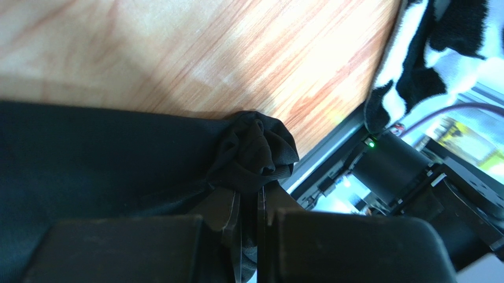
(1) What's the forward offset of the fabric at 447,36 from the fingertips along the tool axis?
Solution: I'd say 8.1 cm.
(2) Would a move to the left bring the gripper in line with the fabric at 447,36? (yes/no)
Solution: No
